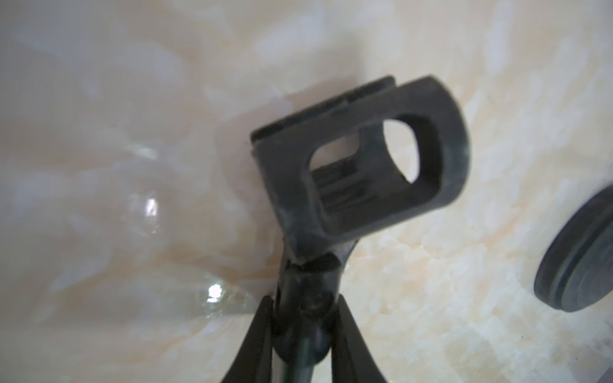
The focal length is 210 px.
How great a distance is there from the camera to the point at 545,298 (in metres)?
0.17

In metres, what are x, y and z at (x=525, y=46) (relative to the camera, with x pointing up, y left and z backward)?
(0.056, -0.095, -0.092)

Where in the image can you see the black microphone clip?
[364, 166]

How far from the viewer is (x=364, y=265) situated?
0.11m

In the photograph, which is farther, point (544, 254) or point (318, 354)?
point (544, 254)

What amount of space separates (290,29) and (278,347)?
99mm

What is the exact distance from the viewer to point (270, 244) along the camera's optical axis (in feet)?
0.28

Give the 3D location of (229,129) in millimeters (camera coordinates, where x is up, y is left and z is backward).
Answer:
(17, 24, -68)

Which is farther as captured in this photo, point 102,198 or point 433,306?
point 433,306

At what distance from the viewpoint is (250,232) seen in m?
0.08

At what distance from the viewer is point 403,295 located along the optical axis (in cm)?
12.5

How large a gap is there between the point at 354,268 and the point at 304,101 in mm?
76

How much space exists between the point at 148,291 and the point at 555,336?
0.40 m

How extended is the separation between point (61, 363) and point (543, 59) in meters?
0.23

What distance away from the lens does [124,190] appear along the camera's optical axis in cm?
6.5

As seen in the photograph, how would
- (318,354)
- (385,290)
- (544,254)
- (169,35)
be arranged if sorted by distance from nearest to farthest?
(169,35) → (318,354) → (385,290) → (544,254)

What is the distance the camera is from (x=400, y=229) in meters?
0.11

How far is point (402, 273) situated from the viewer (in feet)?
0.39
